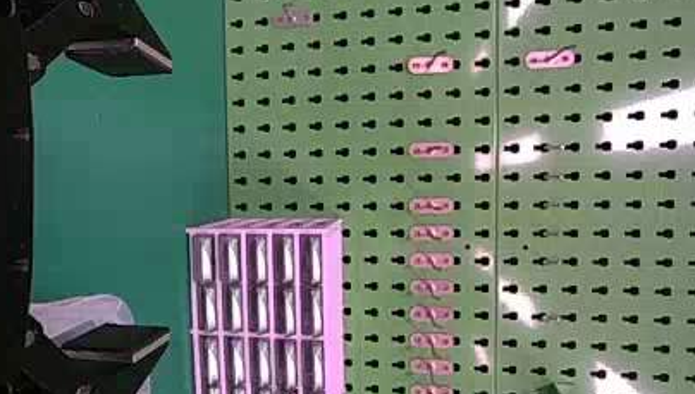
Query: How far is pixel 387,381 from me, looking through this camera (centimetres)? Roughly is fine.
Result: 70
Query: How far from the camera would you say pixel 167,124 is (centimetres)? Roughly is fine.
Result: 53
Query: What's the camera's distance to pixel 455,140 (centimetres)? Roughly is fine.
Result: 66
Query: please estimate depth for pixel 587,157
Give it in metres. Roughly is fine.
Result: 0.64
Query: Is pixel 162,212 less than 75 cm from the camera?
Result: Yes
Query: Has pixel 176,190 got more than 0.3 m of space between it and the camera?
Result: Yes
